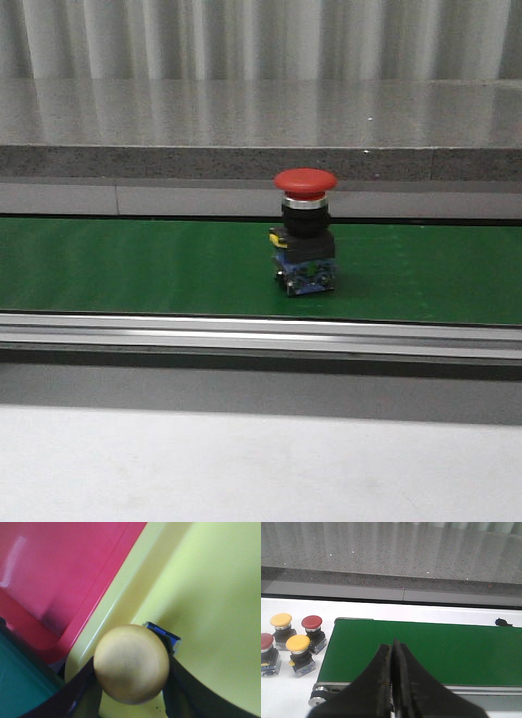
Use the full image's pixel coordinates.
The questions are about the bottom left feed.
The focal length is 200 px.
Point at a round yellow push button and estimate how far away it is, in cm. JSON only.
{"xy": [131, 663], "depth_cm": 9.6}
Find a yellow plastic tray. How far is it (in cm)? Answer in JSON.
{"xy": [212, 603], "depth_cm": 17.0}
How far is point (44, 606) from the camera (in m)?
0.227
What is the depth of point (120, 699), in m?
0.095
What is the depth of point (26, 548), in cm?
24.9
